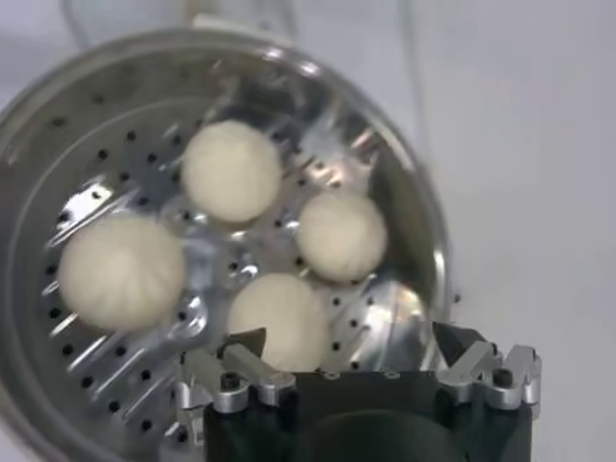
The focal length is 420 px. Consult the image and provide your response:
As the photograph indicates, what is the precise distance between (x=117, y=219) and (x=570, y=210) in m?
0.44

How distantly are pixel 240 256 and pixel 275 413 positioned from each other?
187 millimetres

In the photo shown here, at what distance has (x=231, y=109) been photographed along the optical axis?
34.9 cm

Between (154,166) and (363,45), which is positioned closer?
(154,166)

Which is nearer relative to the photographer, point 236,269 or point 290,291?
point 290,291

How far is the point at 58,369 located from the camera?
256 millimetres

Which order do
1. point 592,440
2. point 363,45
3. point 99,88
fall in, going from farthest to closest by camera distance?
1. point 363,45
2. point 592,440
3. point 99,88

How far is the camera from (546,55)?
1.553 ft

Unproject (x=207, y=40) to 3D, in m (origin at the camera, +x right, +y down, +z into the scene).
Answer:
(-0.068, -0.130, 0.289)

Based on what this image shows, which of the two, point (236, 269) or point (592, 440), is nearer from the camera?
point (236, 269)

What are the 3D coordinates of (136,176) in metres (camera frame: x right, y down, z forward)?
(-0.125, -0.040, 0.311)

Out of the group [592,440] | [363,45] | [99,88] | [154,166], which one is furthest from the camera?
[363,45]

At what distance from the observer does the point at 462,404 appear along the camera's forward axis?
14.6 centimetres

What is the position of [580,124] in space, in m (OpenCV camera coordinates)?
(0.308, -0.120, 0.449)

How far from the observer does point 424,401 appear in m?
0.15

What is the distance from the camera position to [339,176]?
36.3 cm

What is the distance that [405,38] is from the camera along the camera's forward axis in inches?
23.44

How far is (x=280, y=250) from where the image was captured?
335mm

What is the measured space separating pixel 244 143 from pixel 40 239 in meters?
0.14

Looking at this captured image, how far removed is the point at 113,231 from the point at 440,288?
8.87 inches

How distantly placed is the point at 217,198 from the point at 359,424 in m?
0.20

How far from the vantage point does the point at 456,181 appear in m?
0.52

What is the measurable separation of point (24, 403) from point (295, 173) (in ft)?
0.77
